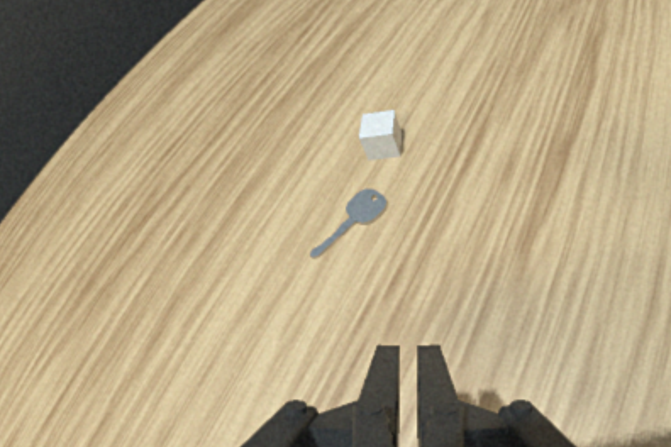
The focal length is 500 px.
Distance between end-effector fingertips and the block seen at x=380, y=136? 7.0 inches
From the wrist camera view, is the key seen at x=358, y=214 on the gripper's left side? yes
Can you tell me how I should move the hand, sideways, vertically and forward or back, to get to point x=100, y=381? 7.2 inches left, then 2.6 inches down, then 4.2 inches forward
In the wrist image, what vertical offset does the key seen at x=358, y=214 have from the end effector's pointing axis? 1.4 inches up
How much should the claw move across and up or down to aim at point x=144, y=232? 7.2 inches left, then 0.7 inches up
